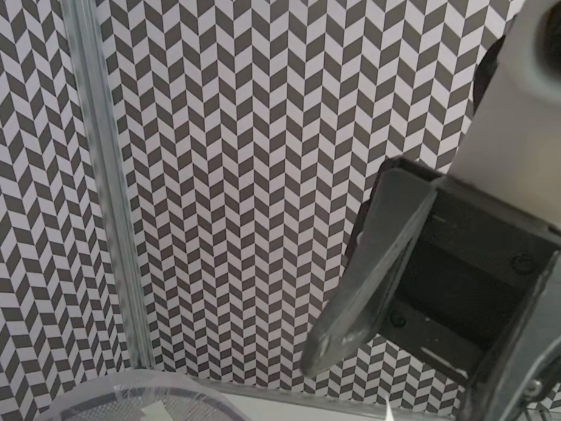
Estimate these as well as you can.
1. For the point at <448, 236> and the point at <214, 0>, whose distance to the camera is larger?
The point at <214, 0>.
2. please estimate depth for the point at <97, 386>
37.9 cm or so.
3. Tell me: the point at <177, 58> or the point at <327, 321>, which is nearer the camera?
The point at <327, 321> is closer to the camera.
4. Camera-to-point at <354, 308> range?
It's 13.2 cm away.
